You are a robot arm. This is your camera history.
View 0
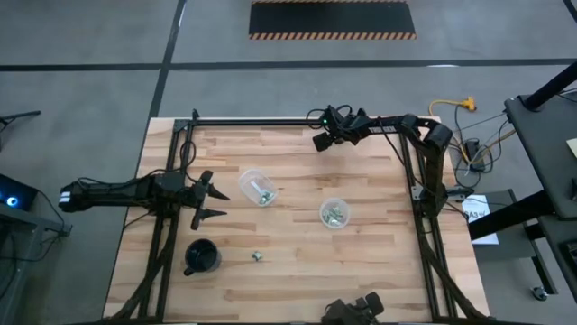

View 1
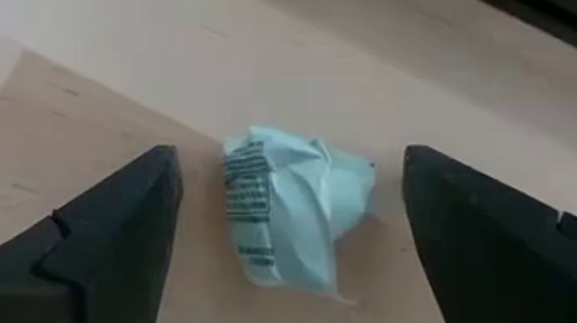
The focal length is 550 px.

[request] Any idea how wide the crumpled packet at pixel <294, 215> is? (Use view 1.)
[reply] Approx. 0.021 meters
